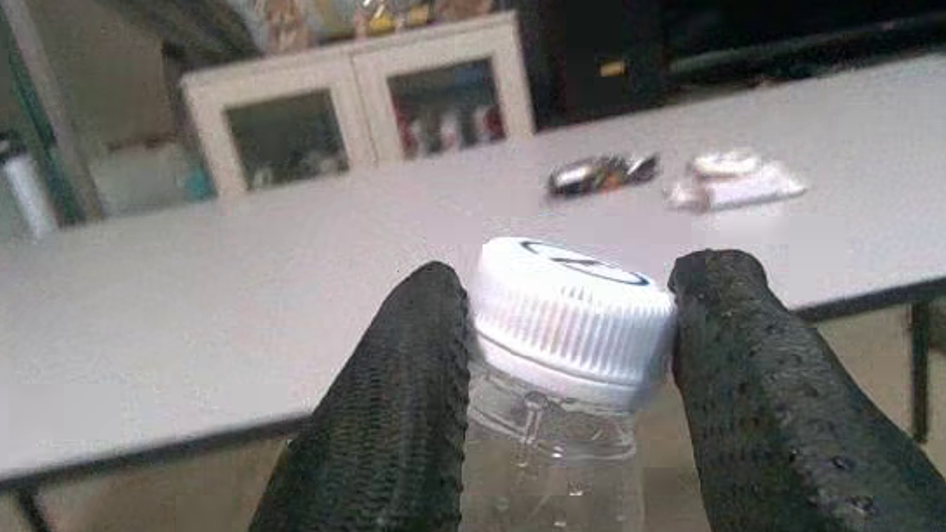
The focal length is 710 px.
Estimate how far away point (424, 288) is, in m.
0.093
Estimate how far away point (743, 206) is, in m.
0.643
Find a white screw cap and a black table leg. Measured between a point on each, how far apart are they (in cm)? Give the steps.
White screw cap: at (574, 323), depth ≈ 9.1 cm
Black table leg: at (918, 330), depth ≈ 117.5 cm
Difference across the image ≈ 67.7 cm
Depth difference = 117.5 − 9.1 = 108.4 cm
Straight-line distance = √(difference across the image² + depth difference²) = √(67.7² + 108.4²) = 127.8 cm
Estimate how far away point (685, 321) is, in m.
0.093
